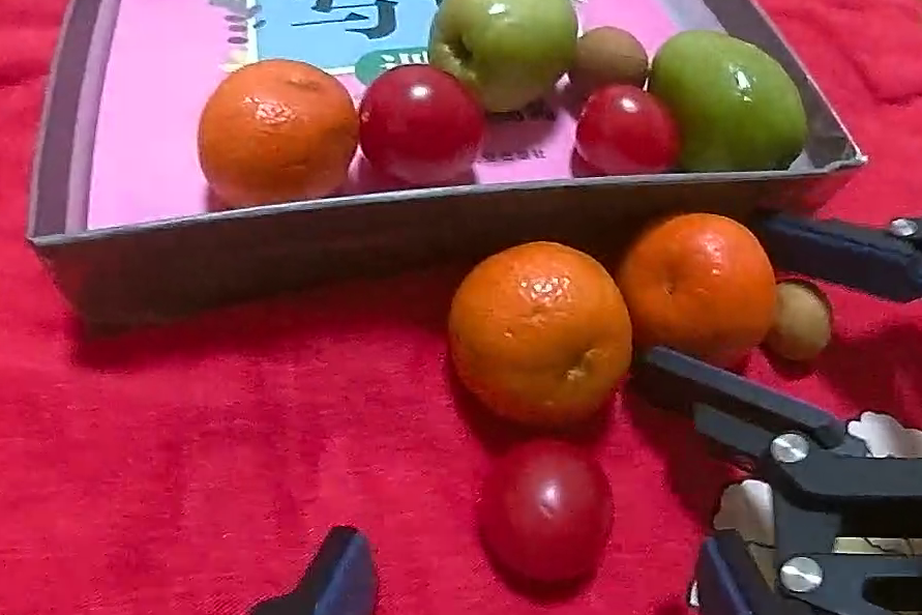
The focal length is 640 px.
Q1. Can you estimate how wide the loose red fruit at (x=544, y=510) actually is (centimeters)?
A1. Probably around 2.9 centimeters.

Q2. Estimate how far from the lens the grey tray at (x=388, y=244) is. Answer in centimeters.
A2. 13.5 centimeters, roughly.

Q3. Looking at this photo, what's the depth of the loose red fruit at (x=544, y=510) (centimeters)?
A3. It's roughly 12.9 centimeters from the lens.

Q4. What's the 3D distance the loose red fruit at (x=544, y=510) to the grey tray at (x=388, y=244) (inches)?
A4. I get 2.6 inches.

